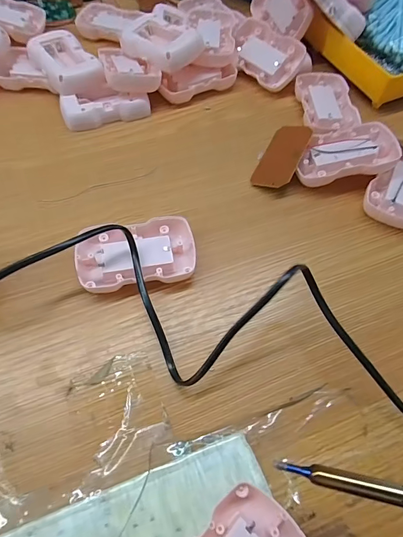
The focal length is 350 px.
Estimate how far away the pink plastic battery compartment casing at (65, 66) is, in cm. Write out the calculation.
Edges: (44, 33), (90, 93)
Actual size ≈ 7.8 cm
Size in the image = √((90 − 44)² + (93 − 33)²) = 76 px
Distance from the camera = focal length × actual size / size in the image = 350 × 7.8 / 76 = 35.9 cm
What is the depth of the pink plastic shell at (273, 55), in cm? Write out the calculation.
Edges: (236, 30), (311, 71)
Actual size ≈ 9.6 cm
Size in the image = √((311 − 236)² + (71 − 30)²) = 85 px
Distance from the camera = focal length × actual size / size in the image = 350 × 9.6 / 85 = 39.5 cm
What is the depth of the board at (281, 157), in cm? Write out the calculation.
Edges: (299, 125), (266, 187)
Actual size ≈ 6.5 cm
Size in the image = √((299 − 266)² + (187 − 125)²) = 70 px
Distance from the camera = focal length × actual size / size in the image = 350 × 6.5 / 70 = 32.5 cm
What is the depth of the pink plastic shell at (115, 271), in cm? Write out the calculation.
Edges: (74, 266), (195, 246)
Actual size ≈ 9.5 cm
Size in the image = √((195 − 74)² + (266 − 246)²) = 123 px
Distance from the camera = focal length × actual size / size in the image = 350 × 9.5 / 123 = 27.0 cm
